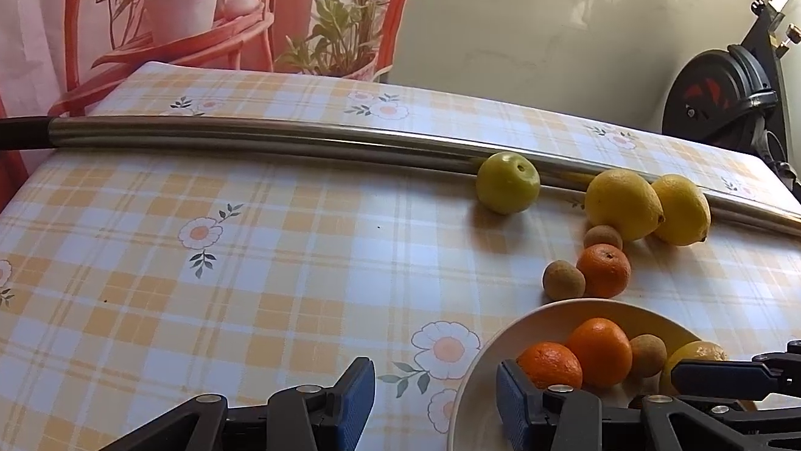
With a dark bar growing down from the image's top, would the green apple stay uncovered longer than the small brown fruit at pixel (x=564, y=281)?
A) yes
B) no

B)

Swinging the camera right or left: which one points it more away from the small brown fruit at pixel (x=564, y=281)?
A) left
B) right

A)

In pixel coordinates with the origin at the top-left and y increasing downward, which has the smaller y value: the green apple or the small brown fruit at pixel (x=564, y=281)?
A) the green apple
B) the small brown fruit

A)

